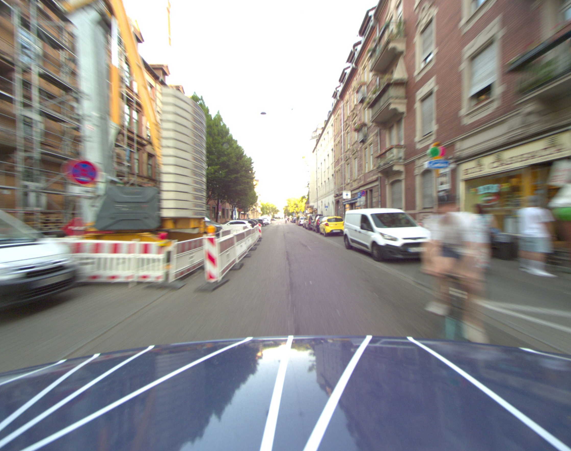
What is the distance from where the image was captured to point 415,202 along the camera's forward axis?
478 inches

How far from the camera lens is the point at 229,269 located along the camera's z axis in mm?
6849

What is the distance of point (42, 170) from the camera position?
1262 centimetres

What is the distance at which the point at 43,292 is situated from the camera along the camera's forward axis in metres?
3.97

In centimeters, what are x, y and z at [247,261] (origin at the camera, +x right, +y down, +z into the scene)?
(-149, 144, 931)

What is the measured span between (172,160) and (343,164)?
2216 cm

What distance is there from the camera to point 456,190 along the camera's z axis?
925 cm

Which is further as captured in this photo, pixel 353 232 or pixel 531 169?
pixel 353 232

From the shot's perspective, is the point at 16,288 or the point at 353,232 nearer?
the point at 16,288

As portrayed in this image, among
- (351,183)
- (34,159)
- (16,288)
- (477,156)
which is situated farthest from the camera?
(351,183)

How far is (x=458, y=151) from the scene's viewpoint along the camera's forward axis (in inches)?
354

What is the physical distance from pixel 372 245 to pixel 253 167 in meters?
23.0

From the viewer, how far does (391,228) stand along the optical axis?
9116 mm

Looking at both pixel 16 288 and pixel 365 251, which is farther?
pixel 365 251

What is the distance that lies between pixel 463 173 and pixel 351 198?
14693mm

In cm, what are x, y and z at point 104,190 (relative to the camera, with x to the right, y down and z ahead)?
(-603, -119, 789)

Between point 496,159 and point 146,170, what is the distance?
82.8 ft

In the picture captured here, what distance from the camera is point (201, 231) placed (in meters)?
9.39

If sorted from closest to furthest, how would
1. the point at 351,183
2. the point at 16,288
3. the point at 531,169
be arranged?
the point at 16,288
the point at 531,169
the point at 351,183

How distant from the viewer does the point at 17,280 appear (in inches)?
145

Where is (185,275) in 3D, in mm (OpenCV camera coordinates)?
(-2660, 1323, 6278)

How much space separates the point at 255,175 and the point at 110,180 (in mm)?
26950

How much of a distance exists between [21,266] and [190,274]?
10.9 feet
